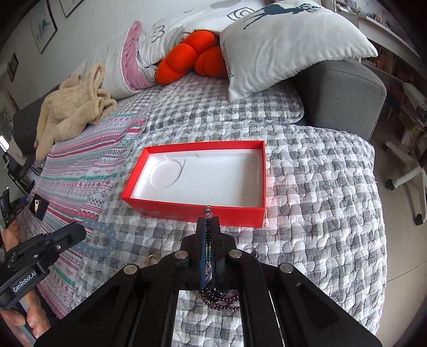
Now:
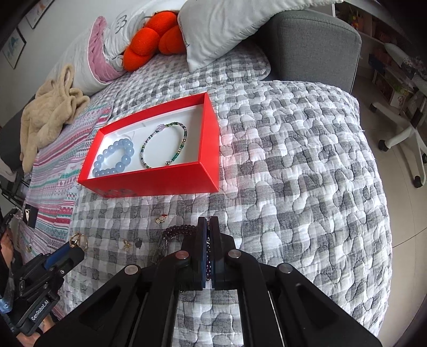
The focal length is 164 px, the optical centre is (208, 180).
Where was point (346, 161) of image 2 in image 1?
[360, 209]
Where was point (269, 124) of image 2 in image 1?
[304, 172]
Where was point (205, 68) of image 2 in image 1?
[244, 100]
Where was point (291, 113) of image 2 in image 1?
[322, 163]
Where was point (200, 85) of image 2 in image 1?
[239, 117]
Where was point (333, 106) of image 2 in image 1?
[355, 158]
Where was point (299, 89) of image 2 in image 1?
[329, 139]
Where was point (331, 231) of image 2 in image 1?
[342, 264]
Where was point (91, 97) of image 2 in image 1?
[118, 101]
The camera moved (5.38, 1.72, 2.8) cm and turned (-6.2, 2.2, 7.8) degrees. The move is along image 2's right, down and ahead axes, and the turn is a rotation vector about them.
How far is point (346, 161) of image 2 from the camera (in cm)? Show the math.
In image 1: (360, 209)
Lens distortion: too large to triangulate
Depth by eye ≈ 13.8 cm
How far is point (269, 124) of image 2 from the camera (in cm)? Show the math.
In image 1: (304, 172)
Lens distortion: too large to triangulate
Depth by eye ≈ 19.0 cm
